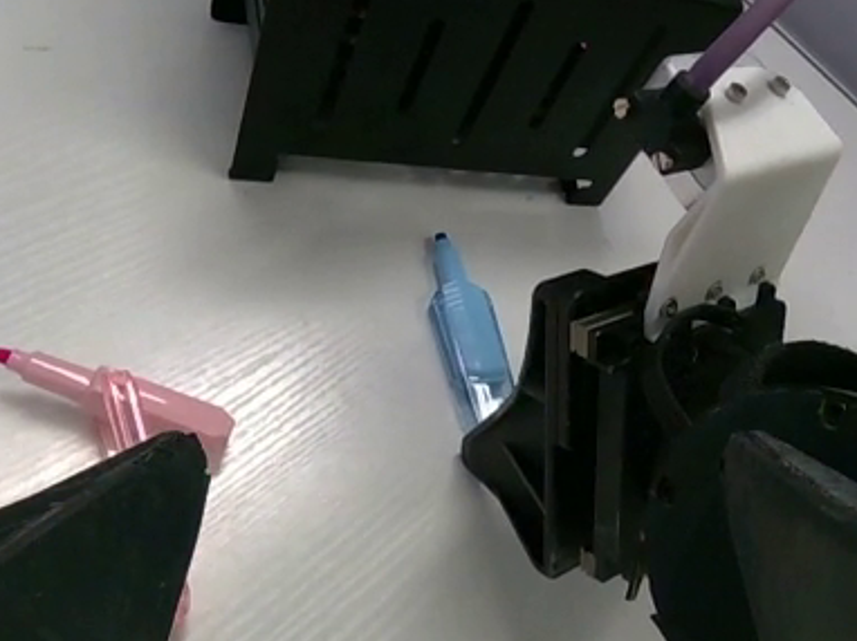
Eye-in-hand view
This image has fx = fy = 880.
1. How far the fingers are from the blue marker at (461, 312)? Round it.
Around 22 cm.
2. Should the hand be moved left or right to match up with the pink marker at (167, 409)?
Left.
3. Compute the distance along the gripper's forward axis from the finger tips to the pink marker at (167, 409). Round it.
Around 9 cm.
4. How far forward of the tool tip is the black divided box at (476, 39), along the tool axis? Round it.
Around 23 cm.
